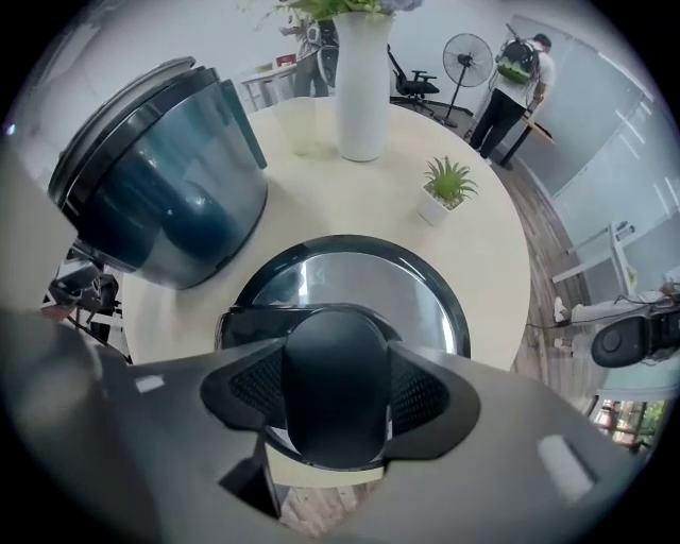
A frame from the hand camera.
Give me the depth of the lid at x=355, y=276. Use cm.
Roughly 15.4 cm from the viewpoint.
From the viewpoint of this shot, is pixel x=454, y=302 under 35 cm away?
Yes.
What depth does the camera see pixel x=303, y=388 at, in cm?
About 8.5 cm from the camera.
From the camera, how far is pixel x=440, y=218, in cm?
The depth is 19.6 cm.
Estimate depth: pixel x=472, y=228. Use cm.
Estimated at 21.2 cm.
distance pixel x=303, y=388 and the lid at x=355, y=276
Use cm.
They're about 10.3 cm apart.
